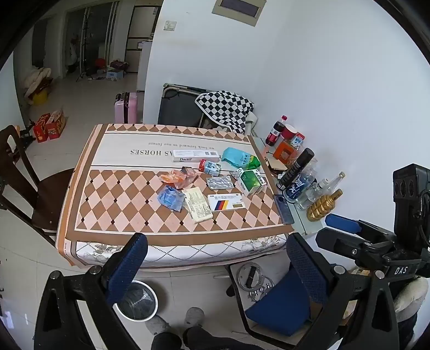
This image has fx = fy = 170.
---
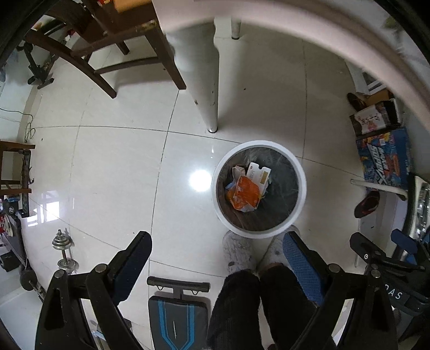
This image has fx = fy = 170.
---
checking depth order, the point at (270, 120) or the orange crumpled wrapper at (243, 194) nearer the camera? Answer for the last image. The orange crumpled wrapper at (243, 194)
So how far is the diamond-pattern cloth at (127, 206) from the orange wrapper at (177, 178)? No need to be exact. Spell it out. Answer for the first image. Twenty-one centimetres
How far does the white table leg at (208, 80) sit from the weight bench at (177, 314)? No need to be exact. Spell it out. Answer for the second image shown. Eighty-seven centimetres
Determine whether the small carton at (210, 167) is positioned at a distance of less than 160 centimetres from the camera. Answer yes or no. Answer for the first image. Yes
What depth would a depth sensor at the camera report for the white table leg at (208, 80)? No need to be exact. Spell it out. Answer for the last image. Twenty-seven centimetres
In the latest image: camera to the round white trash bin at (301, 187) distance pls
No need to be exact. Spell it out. Forty centimetres
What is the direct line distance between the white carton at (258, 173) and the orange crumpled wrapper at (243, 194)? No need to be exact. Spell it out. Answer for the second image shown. Nine centimetres
